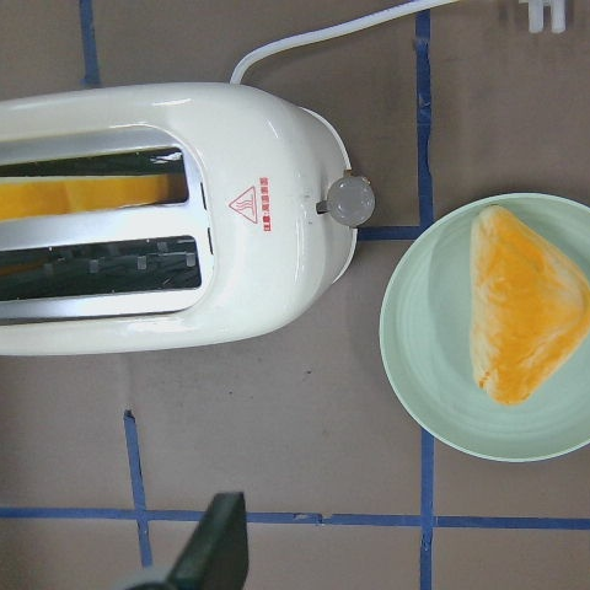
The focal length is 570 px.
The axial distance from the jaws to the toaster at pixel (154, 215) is 125 millimetres.
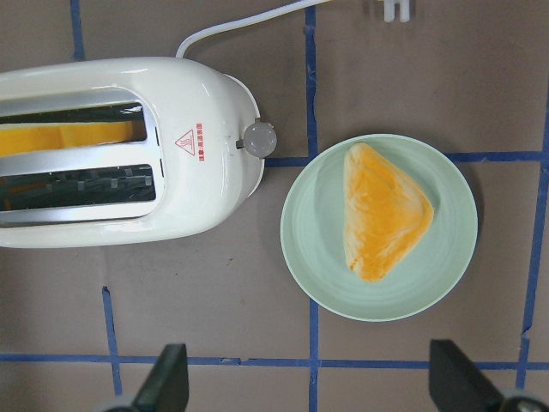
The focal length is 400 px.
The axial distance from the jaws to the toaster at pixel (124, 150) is 125 millimetres.
